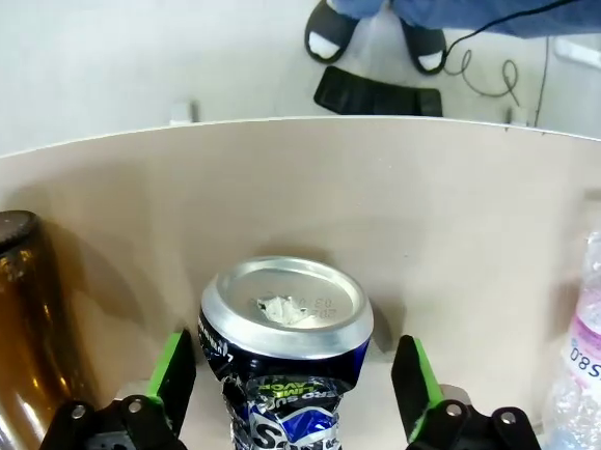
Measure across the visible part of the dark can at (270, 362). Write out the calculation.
Actual span: about 4.4 cm
Opposite edges: (206, 358), (360, 368)
Span in pixels = sqrt((360 - 206)^2 + (368 - 358)^2) = 154 px
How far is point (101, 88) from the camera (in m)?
0.844
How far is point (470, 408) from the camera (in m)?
0.097
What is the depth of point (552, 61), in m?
0.809
